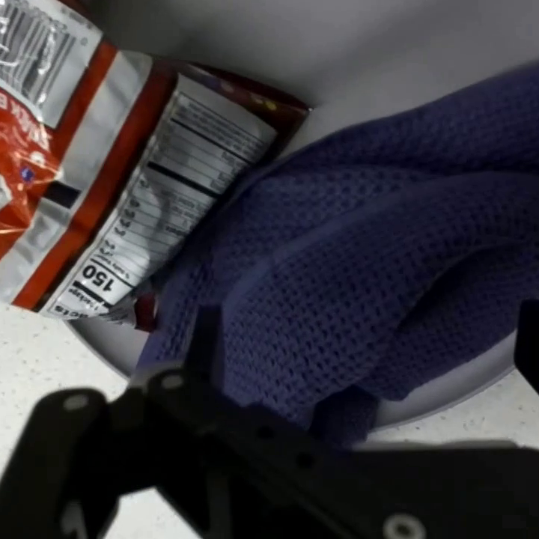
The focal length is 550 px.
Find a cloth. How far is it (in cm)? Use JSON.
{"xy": [352, 284], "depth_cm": 18.2}
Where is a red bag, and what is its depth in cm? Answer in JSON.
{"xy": [68, 180], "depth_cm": 18.0}
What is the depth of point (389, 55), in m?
0.217
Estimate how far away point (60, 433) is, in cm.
9.9
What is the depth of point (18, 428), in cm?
31.7
